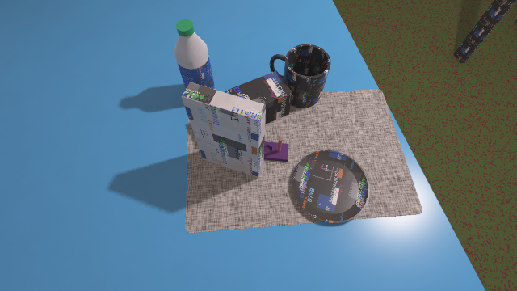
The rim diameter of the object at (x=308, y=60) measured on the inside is 0.082 m.
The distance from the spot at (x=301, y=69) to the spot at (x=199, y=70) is 0.234 m.
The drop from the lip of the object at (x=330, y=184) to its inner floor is 0.008 m.
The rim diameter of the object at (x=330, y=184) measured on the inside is 0.143 m.
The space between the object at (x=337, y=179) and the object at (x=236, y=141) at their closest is 0.061 m.
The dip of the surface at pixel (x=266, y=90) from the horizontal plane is 0°.
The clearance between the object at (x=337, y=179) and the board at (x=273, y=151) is 0.021 m.
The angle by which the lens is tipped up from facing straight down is 28°.
